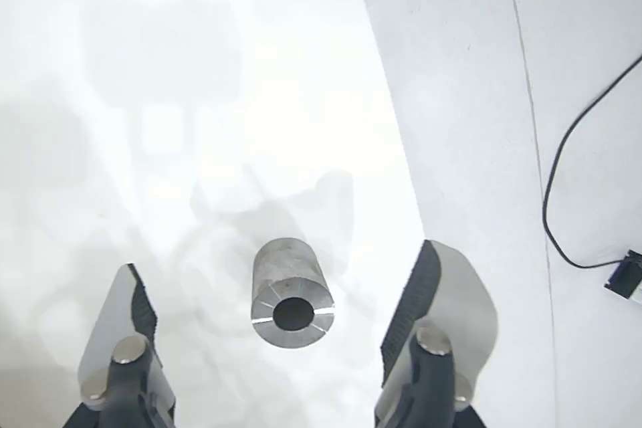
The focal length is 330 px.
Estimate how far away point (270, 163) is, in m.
0.17
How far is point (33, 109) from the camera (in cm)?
14.8
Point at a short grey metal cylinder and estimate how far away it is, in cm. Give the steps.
Pixel: (290, 298)
Edges: (252, 293), (330, 293)
Apparent size = 330 − 252 = 78 px
Real size ≈ 3.4 cm
Depth = focal length × real size / apparent size = 330 × 3.4 / 78 = 14.4 cm
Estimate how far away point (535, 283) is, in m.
0.94
